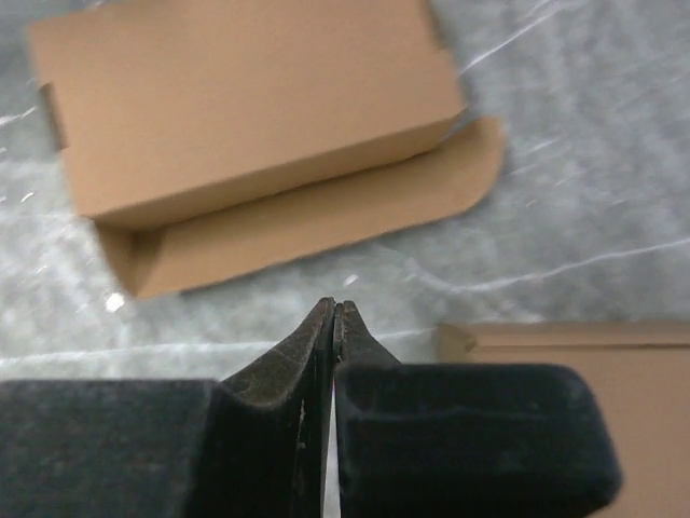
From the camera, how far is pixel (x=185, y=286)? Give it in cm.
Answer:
21.4 centimetres.
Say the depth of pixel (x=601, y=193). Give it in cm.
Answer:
25.5 centimetres.
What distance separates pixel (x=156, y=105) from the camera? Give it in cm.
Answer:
18.6 centimetres.
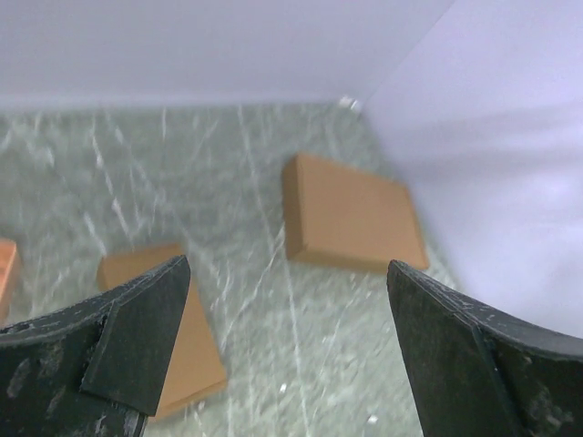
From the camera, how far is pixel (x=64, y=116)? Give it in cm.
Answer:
51.4 centimetres.
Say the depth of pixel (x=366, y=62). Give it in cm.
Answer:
77.5 centimetres.
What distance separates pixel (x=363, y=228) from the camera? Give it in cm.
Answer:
60.8 centimetres.
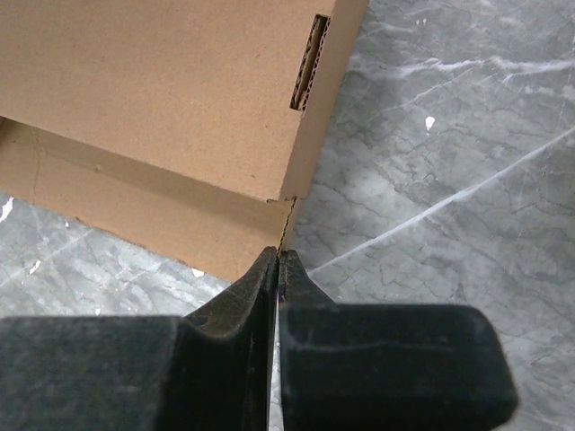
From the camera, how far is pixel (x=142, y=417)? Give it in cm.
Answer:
2.8 centimetres.
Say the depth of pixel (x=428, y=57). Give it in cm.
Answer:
15.0 centimetres.
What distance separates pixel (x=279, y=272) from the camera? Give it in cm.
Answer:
11.7 centimetres.
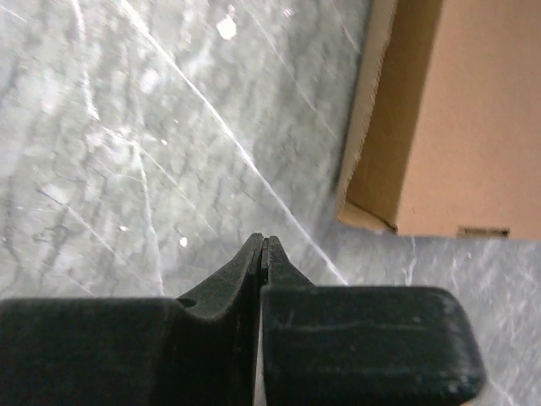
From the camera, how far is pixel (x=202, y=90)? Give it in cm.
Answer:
14.5 centimetres.
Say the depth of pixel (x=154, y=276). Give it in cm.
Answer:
16.0 centimetres.
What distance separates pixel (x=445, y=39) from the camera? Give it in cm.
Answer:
11.5 centimetres.
